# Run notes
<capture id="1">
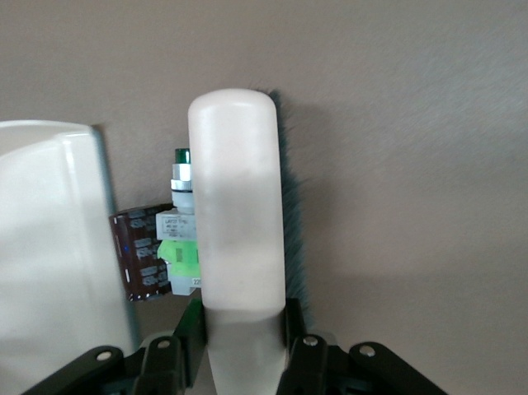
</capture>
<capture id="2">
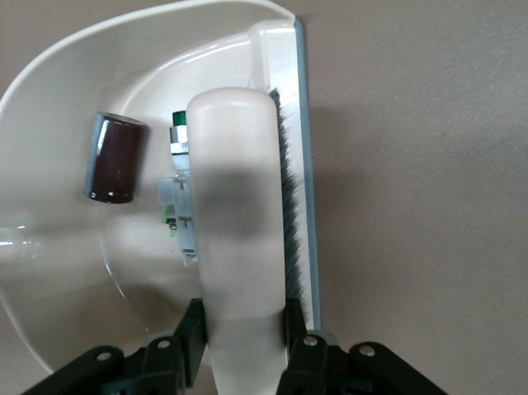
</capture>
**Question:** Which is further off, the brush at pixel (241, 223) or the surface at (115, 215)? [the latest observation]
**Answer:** The surface at (115, 215) is further.

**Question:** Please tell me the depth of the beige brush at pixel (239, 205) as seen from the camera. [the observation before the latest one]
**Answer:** 13.4 cm from the camera.

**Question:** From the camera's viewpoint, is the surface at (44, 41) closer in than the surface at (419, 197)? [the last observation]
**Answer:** No

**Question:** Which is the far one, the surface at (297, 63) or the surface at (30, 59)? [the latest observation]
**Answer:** The surface at (30, 59) is the more distant one.

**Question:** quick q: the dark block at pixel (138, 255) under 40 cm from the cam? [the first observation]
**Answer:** Yes

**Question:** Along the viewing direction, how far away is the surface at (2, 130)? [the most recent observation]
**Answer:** Somewhere near 16.6 cm.

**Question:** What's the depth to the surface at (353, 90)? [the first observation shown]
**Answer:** About 16.7 cm from the camera.

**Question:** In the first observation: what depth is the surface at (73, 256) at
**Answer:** That's 20.6 cm.

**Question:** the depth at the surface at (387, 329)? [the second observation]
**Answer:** I'd estimate 18.1 cm.

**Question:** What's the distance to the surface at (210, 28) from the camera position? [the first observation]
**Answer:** 17.7 cm or so.

